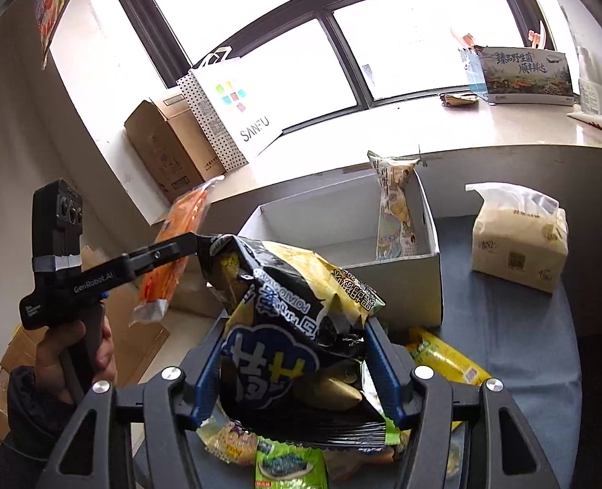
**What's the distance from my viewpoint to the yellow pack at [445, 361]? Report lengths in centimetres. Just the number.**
21

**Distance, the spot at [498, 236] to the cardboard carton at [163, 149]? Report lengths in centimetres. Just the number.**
93

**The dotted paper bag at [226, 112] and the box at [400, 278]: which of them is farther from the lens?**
dotted paper bag

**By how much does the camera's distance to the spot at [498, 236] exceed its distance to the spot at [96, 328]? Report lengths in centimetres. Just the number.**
8

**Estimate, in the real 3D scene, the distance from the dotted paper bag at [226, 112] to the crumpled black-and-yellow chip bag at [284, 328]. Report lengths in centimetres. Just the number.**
87

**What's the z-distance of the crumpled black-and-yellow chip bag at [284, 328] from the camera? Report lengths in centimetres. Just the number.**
8

